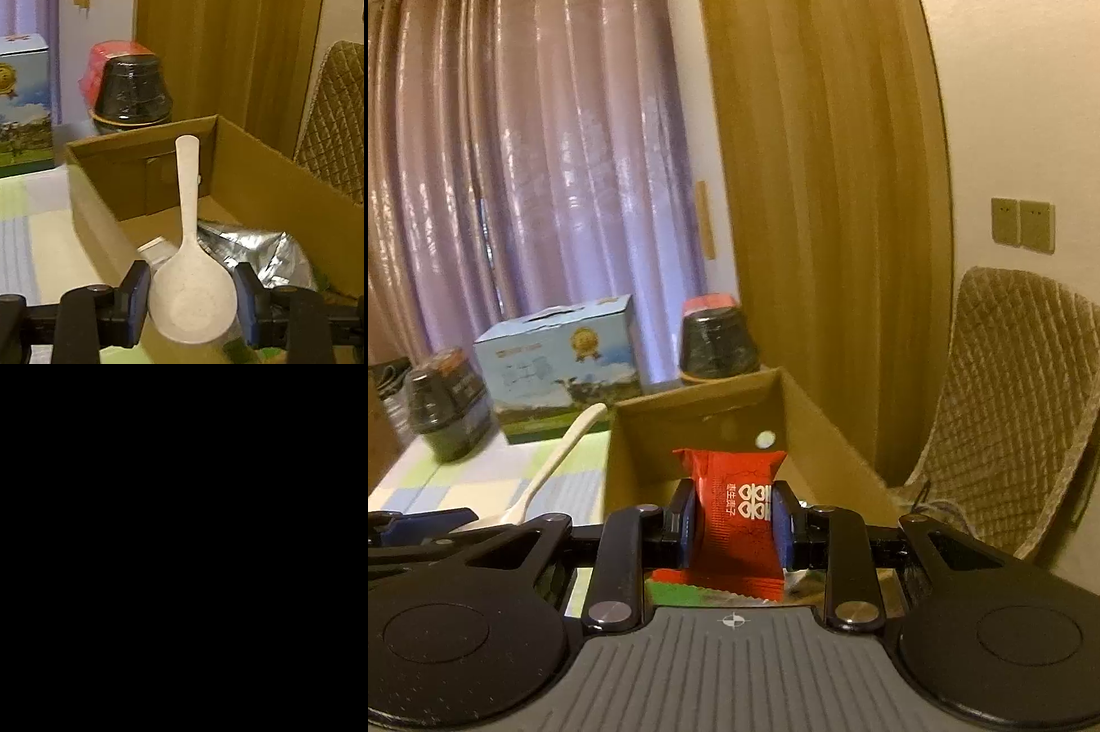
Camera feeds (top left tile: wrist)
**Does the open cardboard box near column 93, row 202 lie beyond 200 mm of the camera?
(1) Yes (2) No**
(1) Yes

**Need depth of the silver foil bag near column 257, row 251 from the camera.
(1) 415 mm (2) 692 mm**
(1) 415 mm

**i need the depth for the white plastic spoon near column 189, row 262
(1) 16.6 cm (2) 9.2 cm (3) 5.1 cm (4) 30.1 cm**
(1) 16.6 cm

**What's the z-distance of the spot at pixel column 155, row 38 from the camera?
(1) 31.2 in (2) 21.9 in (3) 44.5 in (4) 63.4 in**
(1) 31.2 in

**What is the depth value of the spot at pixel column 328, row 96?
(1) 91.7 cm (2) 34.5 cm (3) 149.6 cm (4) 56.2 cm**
(1) 91.7 cm

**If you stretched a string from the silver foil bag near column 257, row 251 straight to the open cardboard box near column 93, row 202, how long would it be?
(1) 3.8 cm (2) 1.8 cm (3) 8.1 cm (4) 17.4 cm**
(4) 17.4 cm

